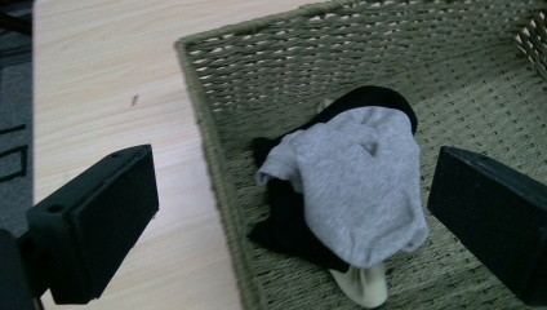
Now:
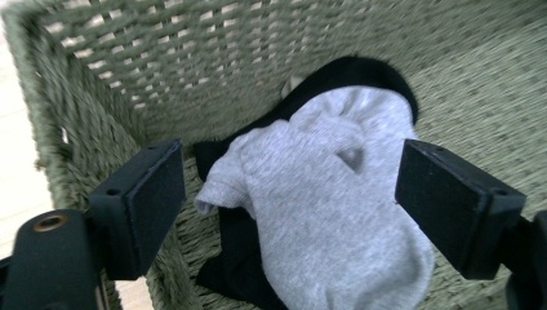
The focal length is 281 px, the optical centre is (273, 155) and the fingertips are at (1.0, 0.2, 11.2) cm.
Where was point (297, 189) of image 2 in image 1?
[331, 164]
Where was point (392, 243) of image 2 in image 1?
[396, 203]
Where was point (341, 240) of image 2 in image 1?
[361, 199]
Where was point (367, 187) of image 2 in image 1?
[379, 165]
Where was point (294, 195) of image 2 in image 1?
[330, 168]
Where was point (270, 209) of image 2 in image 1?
[313, 177]
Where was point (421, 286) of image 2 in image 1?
[414, 225]
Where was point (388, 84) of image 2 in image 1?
[396, 105]
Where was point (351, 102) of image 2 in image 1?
[369, 116]
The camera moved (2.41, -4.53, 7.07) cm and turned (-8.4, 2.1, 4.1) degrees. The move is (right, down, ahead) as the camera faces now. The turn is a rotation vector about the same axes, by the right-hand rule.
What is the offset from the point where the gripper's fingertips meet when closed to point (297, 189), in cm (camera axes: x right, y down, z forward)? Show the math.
Match in image 1: (331, 164)
Lens distortion: small
Without the rotation = (331, 164) rotated by (8.4, -2.1, -4.1) degrees = (320, 119)
Shift in y = 119 - 189 = -70 px
Pixels from centre = 119 - 155 = -36 px
Depth = (focal length * move down - pixels from centre * move ahead) / shift = (281 * (-4.53) - (-36) * 7.07) / (-70) = (-1272.93 - (-254.52)) / (-70) = -1018.41 / (-70) = 14.5 cm
Right of the camera = (x - centre x) * depth / focal length = (297 - 273) * 14.5 / 281 = 1.2 cm
Down from the camera = (y - centre y) * depth / focal length = (189 - 155) * 14.5 / 281 = 1.8 cm
From the fingertips = (right, down, depth) - fingertips = (1.2, 1.8, 14.5) - (1.0, 0.2, 11.2) = (0.2, 1.6, 3.3) cm
If I closed now, would that point be between the fingertips? no
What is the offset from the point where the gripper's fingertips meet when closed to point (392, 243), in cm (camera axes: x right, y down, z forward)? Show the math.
Match in image 1: (396, 203)
Lens distortion: small
Without the rotation = (396, 203) rotated by (8.4, -2.1, -4.1) degrees = (384, 153)
Shift in y = 153 - 243 = -90 px
Pixels from centre = 153 - 155 = -2 px
Depth = (focal length * move down - pixels from centre * move ahead) / shift = (281 * (-4.53) - (-2) * 7.07) / (-90) = (-1272.93 - (-14.14)) / (-90) = -1258.79 / (-90) = 14.0 cm
Right of the camera = (x - centre x) * depth / focal length = (392 - 273) * 14.0 / 281 = 5.9 cm
Down from the camera = (y - centre y) * depth / focal length = (243 - 155) * 14.0 / 281 = 4.4 cm
From the fingertips = (right, down, depth) - fingertips = (5.9, 4.4, 14.0) - (1.0, 0.2, 11.2) = (4.9, 4.2, 2.8) cm
If I closed now, would that point be between the fingertips? no
